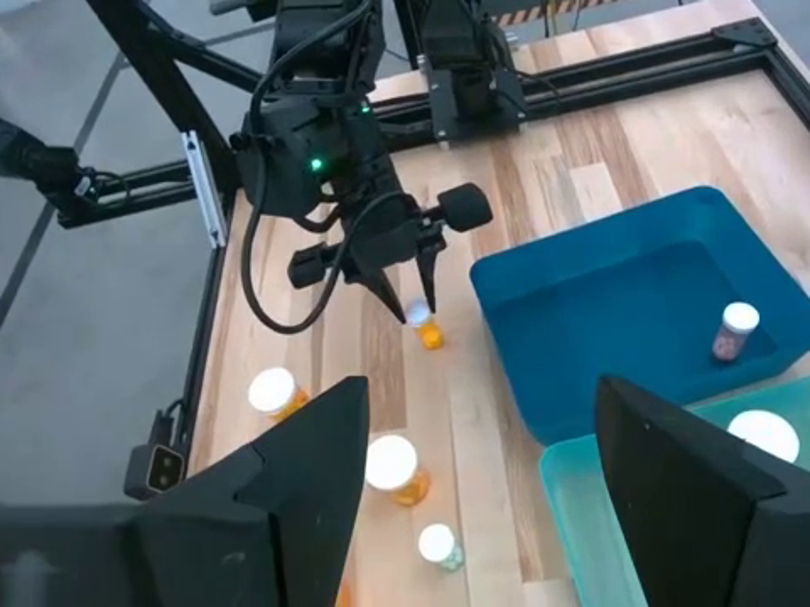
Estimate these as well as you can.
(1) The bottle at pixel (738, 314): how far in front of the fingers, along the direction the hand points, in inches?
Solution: 12.9 inches along the approach axis.
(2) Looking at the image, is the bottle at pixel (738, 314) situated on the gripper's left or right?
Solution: Looks like right.
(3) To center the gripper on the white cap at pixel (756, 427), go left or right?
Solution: Pretty sure it's right.
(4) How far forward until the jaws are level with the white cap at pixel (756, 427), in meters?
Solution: It's 0.245 meters.
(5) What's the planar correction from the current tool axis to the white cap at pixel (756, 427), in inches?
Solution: Move the gripper 9.0 inches to the right and 6.5 inches down.
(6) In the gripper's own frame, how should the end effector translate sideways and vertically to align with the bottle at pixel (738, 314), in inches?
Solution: The alignment correction needed for the bottle at pixel (738, 314) in the end effector's frame is 9.7 inches to the right and 4.2 inches down.
